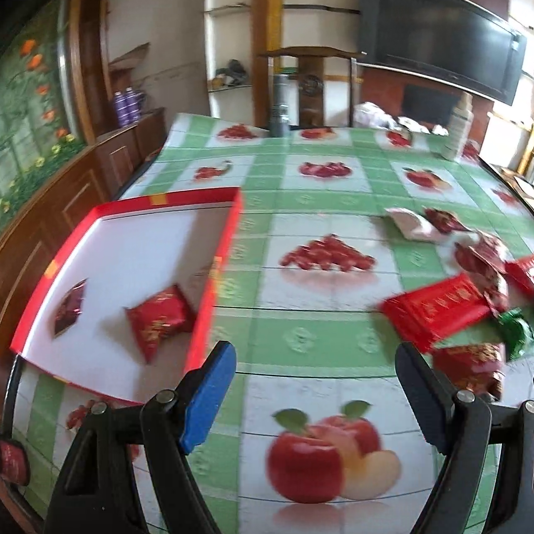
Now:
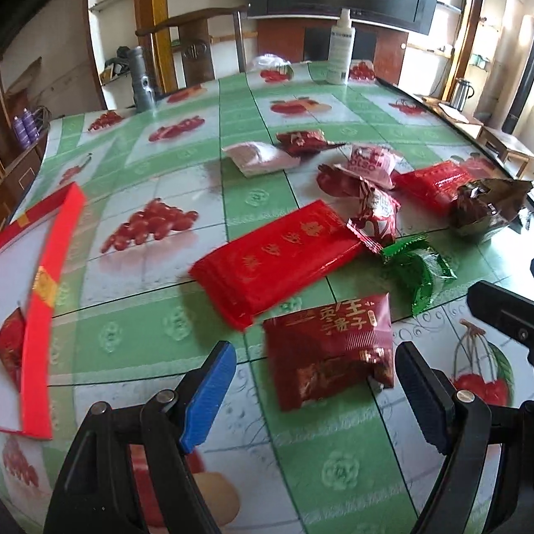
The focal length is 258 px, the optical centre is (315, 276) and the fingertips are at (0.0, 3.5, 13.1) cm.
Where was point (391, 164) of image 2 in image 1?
[502, 253]
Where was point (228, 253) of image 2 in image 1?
[412, 299]
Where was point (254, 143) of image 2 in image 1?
[411, 212]
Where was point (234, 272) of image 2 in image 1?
[419, 313]
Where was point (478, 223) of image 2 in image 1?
out of view
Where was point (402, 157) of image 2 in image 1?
[506, 246]
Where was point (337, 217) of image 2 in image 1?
[476, 289]
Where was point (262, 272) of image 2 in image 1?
[438, 317]
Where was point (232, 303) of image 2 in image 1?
[416, 333]
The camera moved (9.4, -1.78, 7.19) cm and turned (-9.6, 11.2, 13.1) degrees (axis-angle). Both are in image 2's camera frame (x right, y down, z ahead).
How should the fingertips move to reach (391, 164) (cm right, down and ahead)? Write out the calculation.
In image 1: (502, 253)
Lens distortion: too large to triangulate
Estimated depth ≈ 21.1 cm
Right of the camera ≈ 6.9 cm
Down from the camera ≈ -10.1 cm
Offset = (right, down, depth) - fingertips = (6.9, -10.1, 21.1) - (0.0, 3.5, 13.1) = (6.9, -13.6, 8.0) cm
Between the fingers? no
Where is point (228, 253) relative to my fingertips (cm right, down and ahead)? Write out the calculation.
In image 1: (412, 299)
Lens distortion: too large to triangulate
Estimated depth ≈ 15.0 cm
Right of the camera ≈ -5.3 cm
Down from the camera ≈ -1.4 cm
Offset = (right, down, depth) - fingertips = (-5.3, -1.4, 15.0) - (0.0, 3.5, 13.1) = (-5.3, -4.9, 1.9) cm
Between the fingers? no
